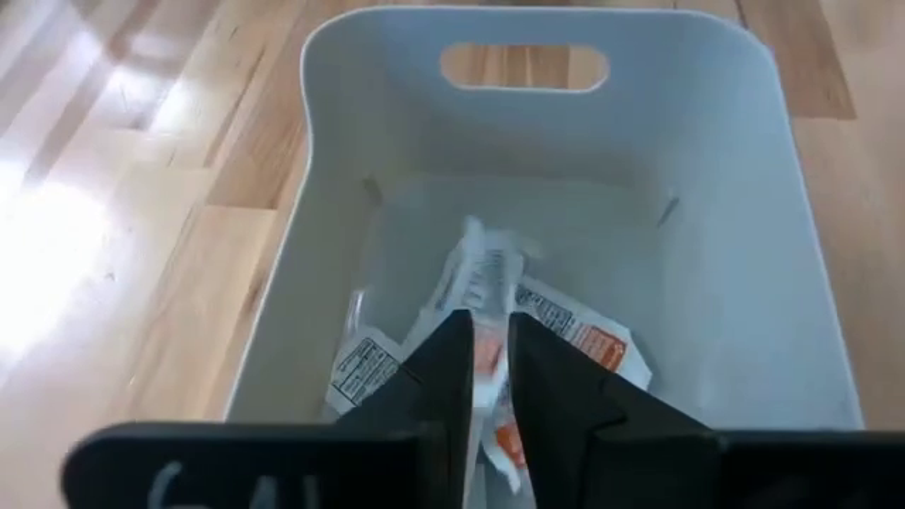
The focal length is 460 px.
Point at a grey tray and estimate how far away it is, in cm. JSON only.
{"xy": [347, 184], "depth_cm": 17.9}
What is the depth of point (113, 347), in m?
0.192
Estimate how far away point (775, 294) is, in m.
0.114
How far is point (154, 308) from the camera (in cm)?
19.8
